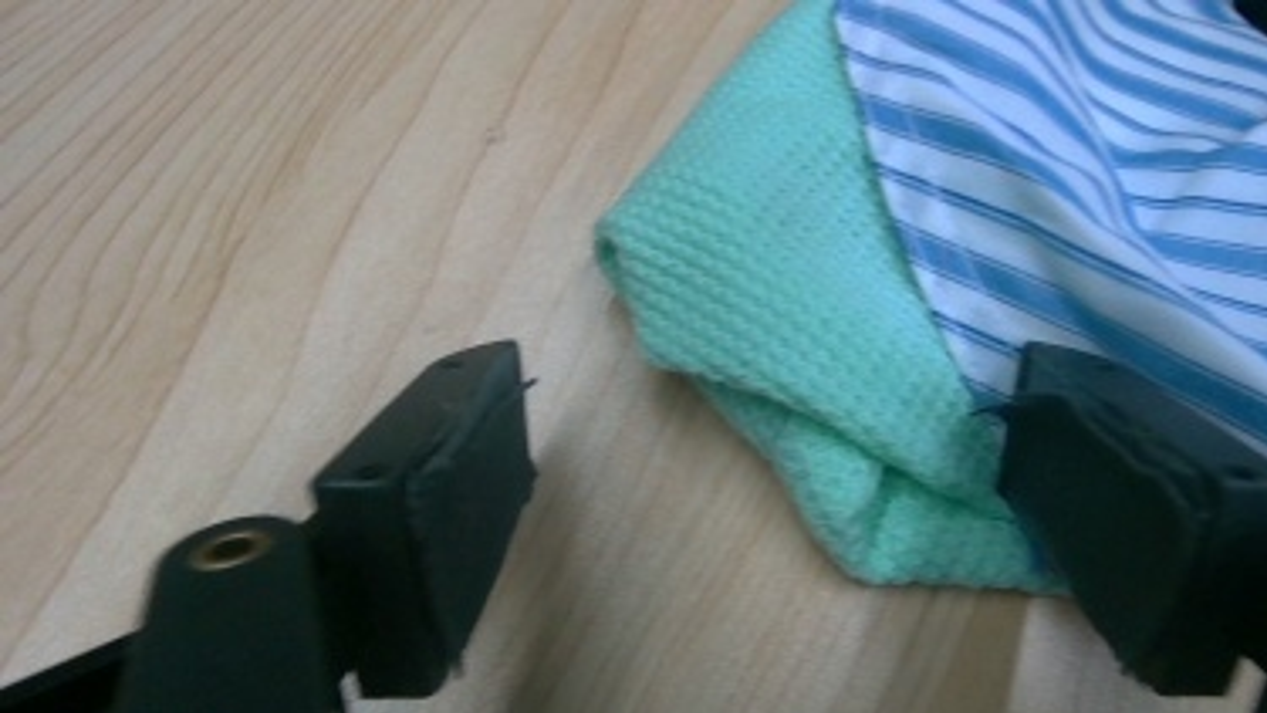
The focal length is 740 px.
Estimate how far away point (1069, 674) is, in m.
0.097
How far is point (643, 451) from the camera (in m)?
0.108
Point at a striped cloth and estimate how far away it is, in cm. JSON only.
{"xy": [1157, 177], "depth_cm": 11.4}
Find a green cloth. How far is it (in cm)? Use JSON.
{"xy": [748, 251], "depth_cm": 9.4}
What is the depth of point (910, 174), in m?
0.099
